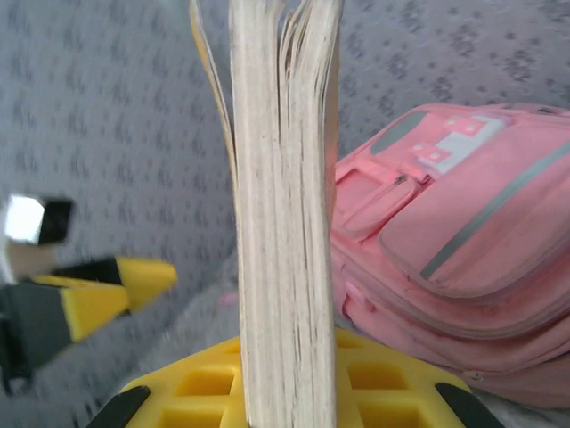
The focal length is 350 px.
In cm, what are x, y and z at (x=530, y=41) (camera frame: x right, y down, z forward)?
(33.4, -23.7, 47.1)

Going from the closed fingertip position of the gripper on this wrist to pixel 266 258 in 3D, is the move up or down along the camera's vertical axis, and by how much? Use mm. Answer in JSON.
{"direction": "up", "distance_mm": 28}

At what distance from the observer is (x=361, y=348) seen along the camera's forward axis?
78 millimetres

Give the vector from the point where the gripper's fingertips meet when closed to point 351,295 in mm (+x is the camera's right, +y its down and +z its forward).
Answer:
(73, 57, 302)

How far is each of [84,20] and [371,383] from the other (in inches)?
34.68

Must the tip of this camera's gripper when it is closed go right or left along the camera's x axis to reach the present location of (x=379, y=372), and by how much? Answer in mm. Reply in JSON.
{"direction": "right", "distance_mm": 18}

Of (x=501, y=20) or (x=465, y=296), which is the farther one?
(x=501, y=20)

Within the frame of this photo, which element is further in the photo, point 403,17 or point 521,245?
point 403,17

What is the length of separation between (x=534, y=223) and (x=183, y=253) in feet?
2.34

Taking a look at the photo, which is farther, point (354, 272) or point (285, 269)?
point (354, 272)

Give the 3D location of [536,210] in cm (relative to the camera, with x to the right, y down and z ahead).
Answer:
(20.9, -0.3, 28.8)

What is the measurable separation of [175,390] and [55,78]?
81.0 centimetres

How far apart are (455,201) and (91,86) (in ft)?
2.39

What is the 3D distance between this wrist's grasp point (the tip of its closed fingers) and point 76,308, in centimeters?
18.8

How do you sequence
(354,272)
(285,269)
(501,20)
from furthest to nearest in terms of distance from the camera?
1. (501,20)
2. (354,272)
3. (285,269)

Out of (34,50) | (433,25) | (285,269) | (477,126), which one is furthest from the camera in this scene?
(34,50)

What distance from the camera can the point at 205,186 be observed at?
2.840ft

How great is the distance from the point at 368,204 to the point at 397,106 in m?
0.33

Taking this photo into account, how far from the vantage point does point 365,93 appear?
2.270 ft

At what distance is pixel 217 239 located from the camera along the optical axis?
0.89 m

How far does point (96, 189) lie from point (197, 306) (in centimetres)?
32.2

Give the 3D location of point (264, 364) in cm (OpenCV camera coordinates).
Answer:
(-0.3, 2.3, 5.4)

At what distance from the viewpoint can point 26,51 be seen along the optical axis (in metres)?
0.65

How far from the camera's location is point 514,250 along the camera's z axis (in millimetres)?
276

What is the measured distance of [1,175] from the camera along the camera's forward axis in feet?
2.05

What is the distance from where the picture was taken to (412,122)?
20.88 inches

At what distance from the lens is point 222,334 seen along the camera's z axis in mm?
613
